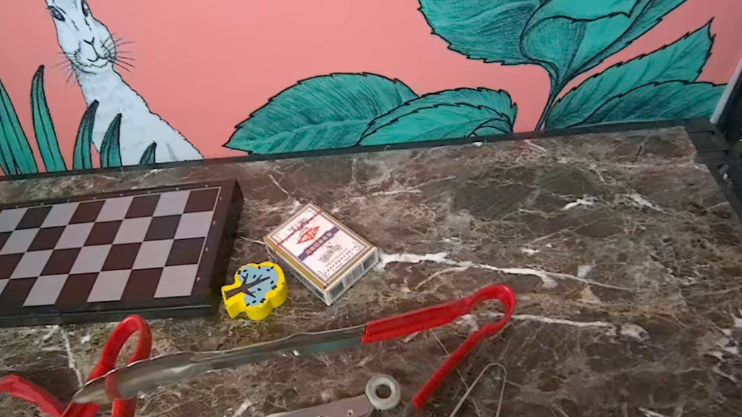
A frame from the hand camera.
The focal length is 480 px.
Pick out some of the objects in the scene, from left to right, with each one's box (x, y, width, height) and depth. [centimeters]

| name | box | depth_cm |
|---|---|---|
| yellow toy | [221, 262, 66, 59] | 40.5 |
| playing card box | [265, 204, 114, 101] | 41.4 |

